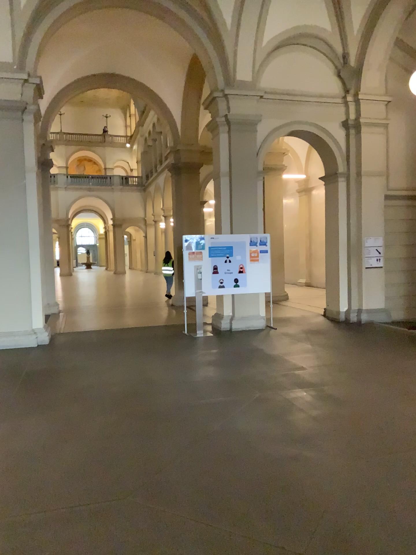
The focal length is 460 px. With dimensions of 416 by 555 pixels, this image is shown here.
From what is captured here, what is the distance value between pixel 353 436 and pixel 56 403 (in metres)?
2.95

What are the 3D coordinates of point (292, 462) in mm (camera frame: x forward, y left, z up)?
(3389, -629, -1400)

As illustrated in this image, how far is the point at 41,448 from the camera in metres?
3.71

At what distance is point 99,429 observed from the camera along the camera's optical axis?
4102 millimetres

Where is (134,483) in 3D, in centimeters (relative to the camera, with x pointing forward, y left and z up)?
(312, 49, -144)

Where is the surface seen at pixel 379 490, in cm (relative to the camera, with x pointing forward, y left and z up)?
(297, -111, -141)

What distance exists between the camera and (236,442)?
12.4 feet

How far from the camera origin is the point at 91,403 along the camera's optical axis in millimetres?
4801

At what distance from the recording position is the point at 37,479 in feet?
10.6

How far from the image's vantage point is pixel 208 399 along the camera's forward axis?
488cm

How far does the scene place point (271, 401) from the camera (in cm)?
475

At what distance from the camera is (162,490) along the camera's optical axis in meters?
3.03

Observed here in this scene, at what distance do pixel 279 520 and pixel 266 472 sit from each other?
58cm

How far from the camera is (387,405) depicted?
14.8 ft
